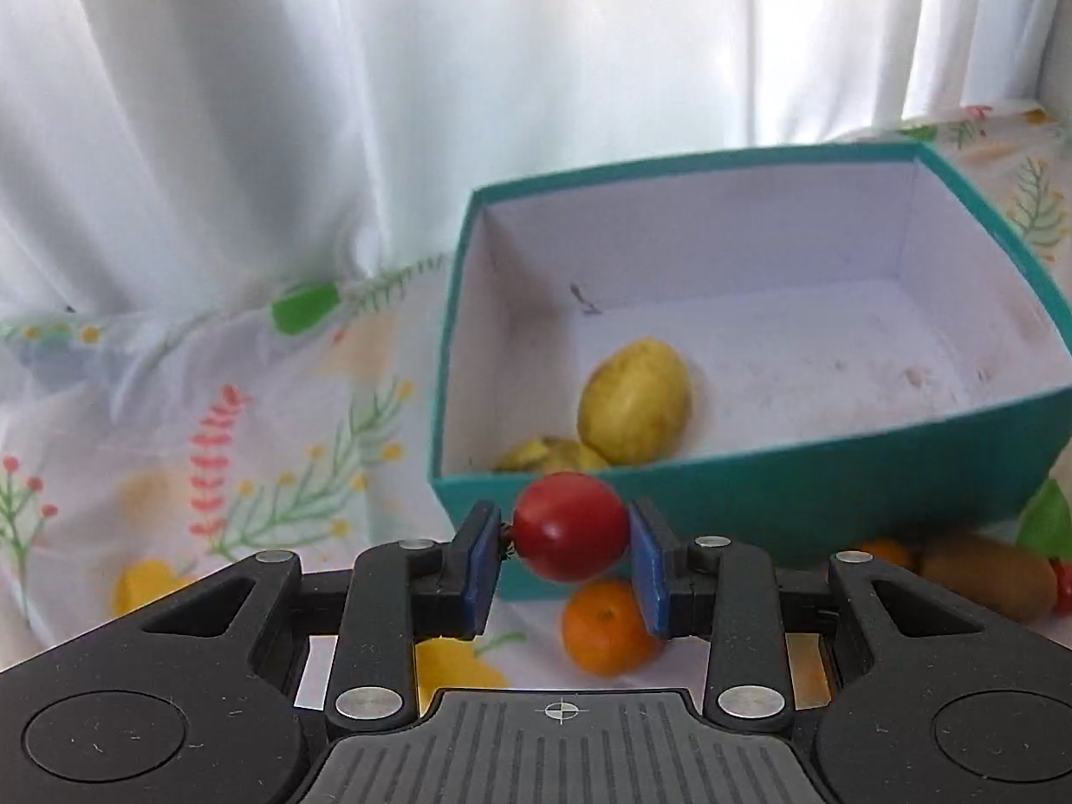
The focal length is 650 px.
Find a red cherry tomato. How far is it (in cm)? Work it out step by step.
Position in the image: (568, 530)
Edge pixels: (569, 471), (569, 581)
Apparent size = 581 − 471 = 110 px
Actual size ≈ 2.5 cm
Distance from the camera = focal length × actual size / apparent size = 650 × 2.5 / 110 = 14.8 cm
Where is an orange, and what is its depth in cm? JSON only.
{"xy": [607, 640], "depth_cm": 25.4}
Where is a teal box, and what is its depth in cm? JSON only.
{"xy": [892, 366], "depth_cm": 36.3}
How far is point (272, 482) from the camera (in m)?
0.377
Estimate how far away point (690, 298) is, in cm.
43.4
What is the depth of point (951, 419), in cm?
20.7
